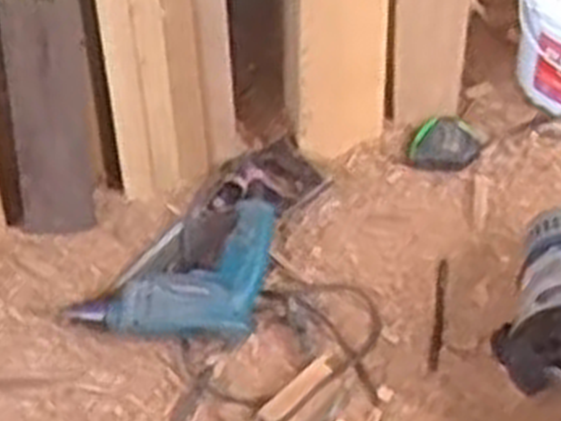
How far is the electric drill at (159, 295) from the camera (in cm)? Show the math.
Edge pixels: (84, 326), (275, 207)
Real span ≈ 25.8 cm
Span in the image = sqrt((275 - 84)^2 + (326 - 207)^2) = 225 px
Focal length ≈ 1150 px
Distance = focal length * real span / span in the image = 1150 * 25.8 / 225 = 131.9 cm
